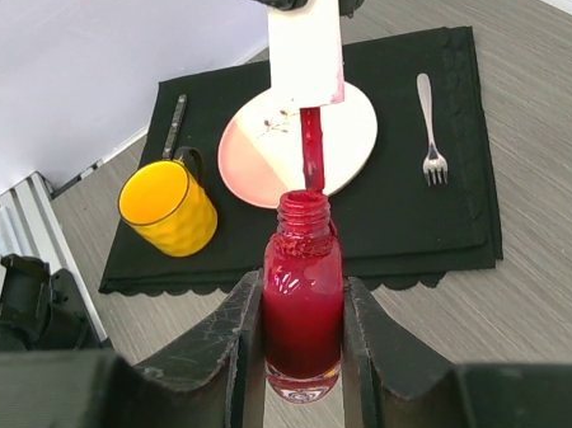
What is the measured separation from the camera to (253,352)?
0.10m

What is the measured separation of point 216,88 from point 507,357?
0.54 metres

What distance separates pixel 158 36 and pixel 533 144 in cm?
54.7

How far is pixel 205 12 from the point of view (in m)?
0.77

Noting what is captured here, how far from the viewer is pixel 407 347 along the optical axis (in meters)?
0.09

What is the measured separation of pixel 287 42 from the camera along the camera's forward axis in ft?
0.35

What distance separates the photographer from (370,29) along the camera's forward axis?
726mm

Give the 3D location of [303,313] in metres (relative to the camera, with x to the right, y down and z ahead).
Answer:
(0.004, 0.023, 0.114)

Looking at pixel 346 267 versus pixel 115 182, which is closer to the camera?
pixel 346 267

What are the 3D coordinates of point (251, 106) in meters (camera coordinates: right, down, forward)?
(-0.047, -0.148, 0.694)

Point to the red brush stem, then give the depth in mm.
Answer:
[312,153], 115 mm

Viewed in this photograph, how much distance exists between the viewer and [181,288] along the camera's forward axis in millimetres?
589

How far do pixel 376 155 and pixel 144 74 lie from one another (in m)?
0.41

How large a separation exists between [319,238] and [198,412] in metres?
0.07

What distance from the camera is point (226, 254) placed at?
22.97 inches

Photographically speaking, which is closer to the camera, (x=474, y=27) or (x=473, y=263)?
(x=473, y=263)

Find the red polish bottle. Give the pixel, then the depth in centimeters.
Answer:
(303, 335), 11.7 centimeters

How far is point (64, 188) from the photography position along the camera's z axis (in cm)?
79.0
